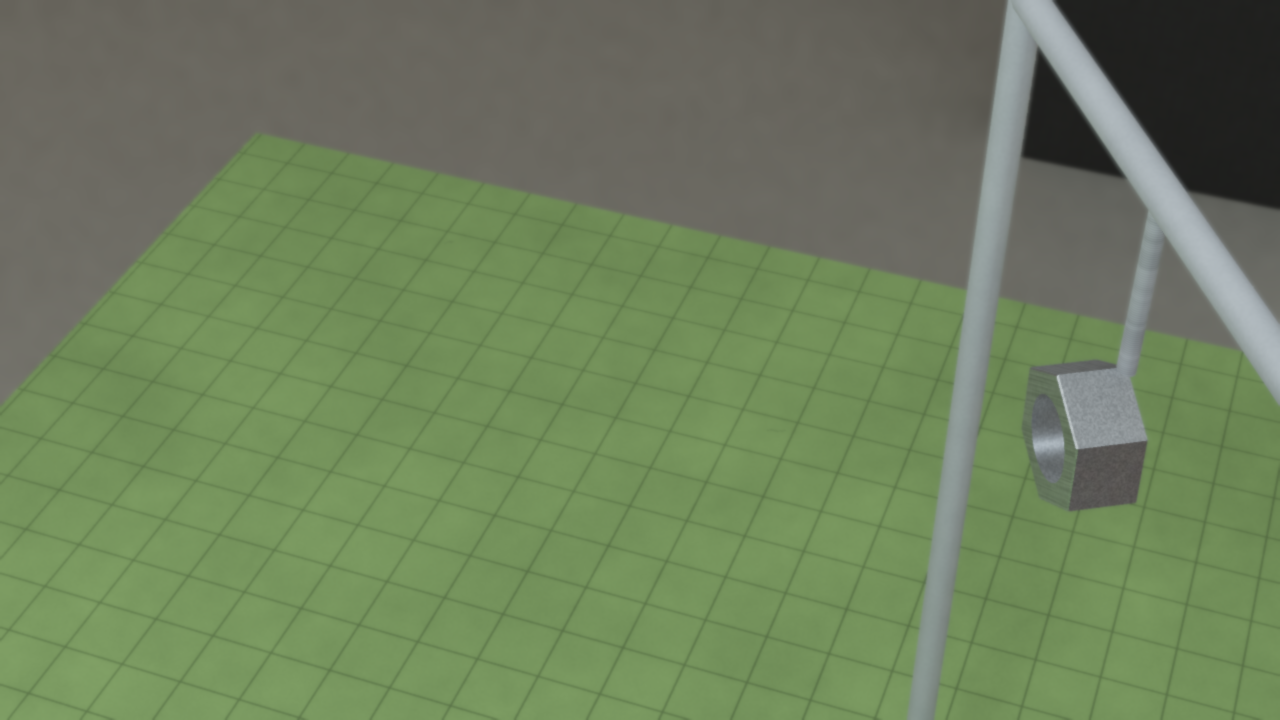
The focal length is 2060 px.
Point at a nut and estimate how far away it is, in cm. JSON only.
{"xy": [1083, 435], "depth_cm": 37.4}
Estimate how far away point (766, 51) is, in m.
2.445
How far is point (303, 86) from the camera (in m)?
2.373
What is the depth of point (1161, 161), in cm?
35.8
